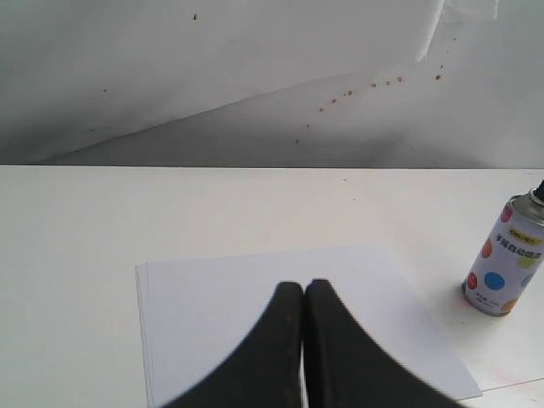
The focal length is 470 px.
Compared with the jaws, the can is off to the right.
In the gripper's forward direction, the gap from the tips to the paper at pixel x=200, y=305 measures thirty-one centimetres.
The along-axis distance from the fingertips to the can works out to thirty-four centimetres.
